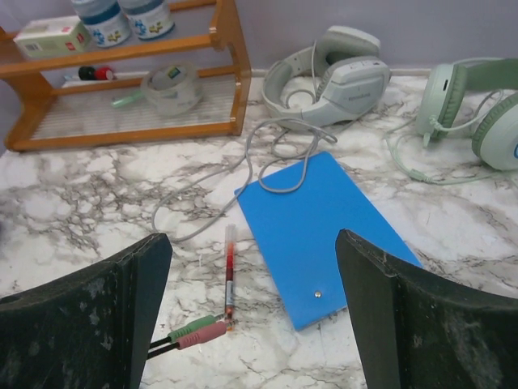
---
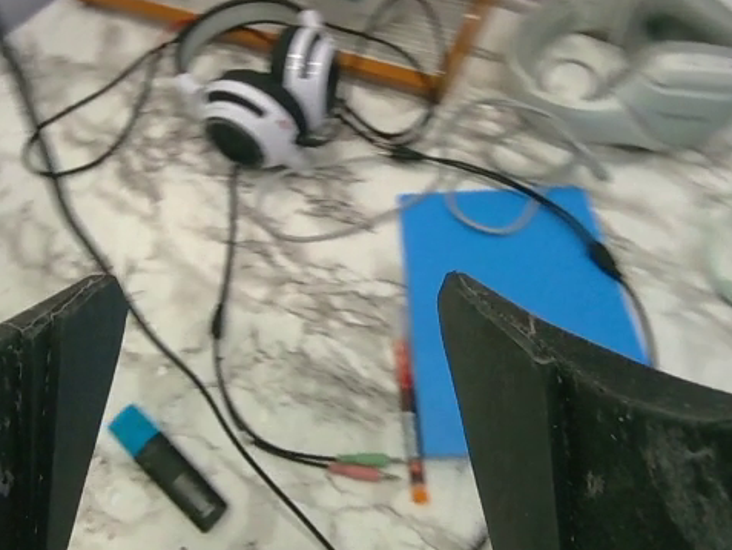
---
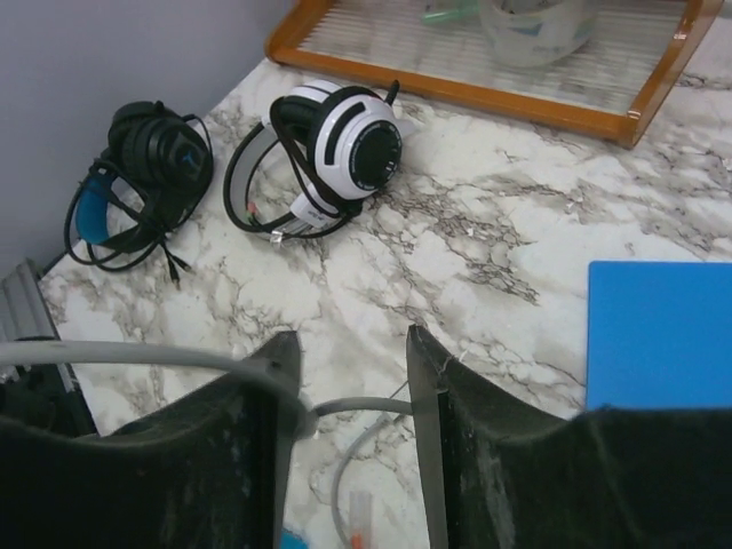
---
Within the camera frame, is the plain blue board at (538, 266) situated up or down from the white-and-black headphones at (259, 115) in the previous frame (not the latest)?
Down
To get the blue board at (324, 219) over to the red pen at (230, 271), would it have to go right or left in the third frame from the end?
Left
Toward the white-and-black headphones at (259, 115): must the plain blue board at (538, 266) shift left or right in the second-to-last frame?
Left
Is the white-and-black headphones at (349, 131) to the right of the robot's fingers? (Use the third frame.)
No
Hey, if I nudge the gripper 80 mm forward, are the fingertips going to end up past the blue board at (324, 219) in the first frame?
No
